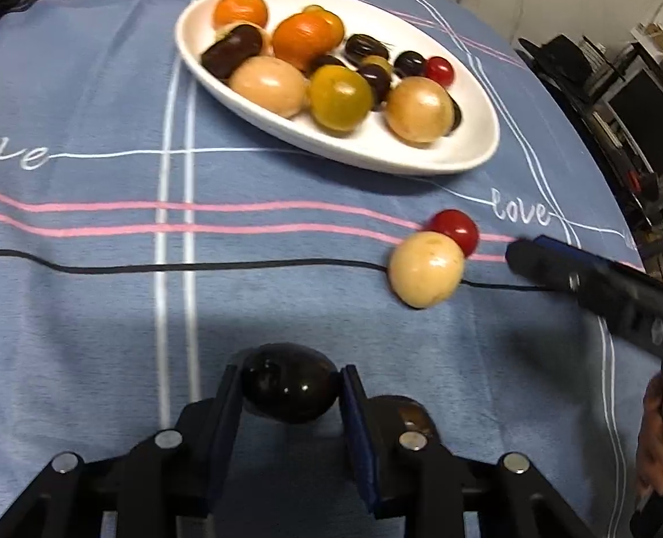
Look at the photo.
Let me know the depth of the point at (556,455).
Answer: 16.8 cm
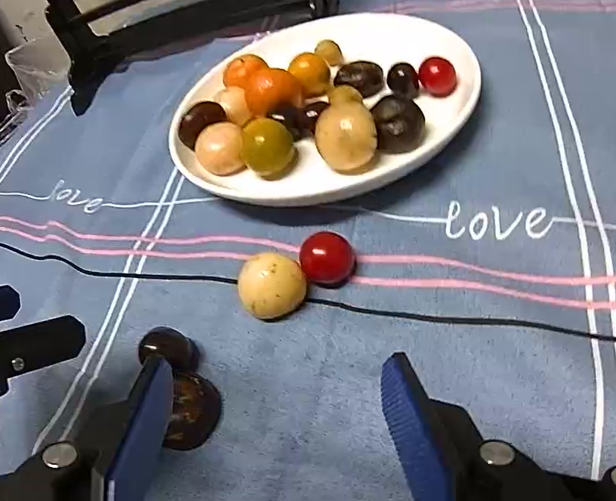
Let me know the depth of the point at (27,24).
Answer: 130.4 cm
